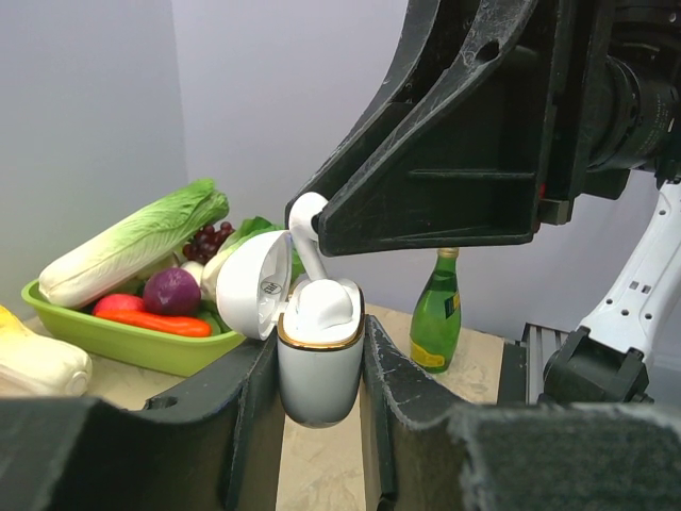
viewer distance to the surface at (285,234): 129 mm
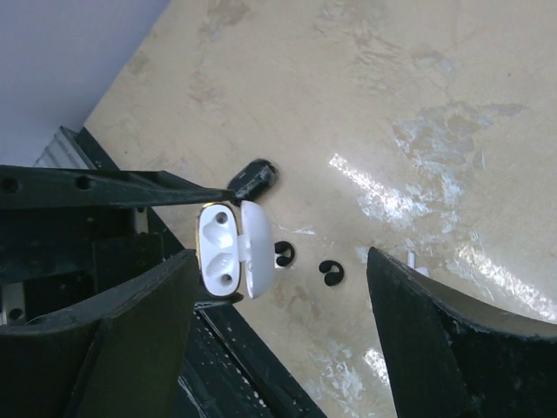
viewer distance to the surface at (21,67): 539 mm
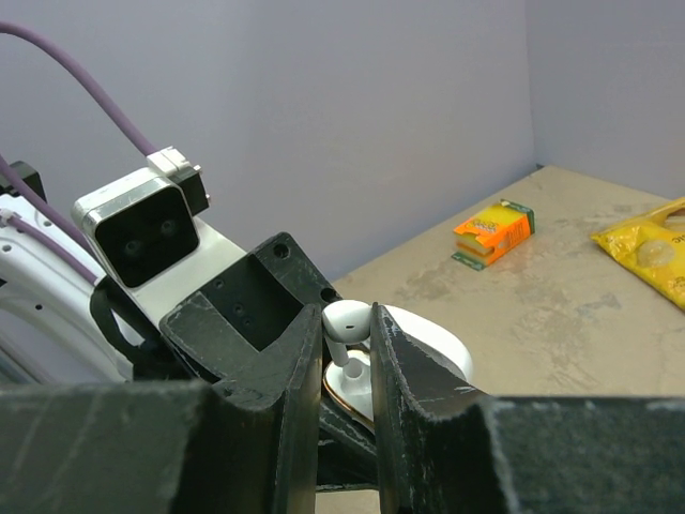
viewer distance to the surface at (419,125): 771 mm
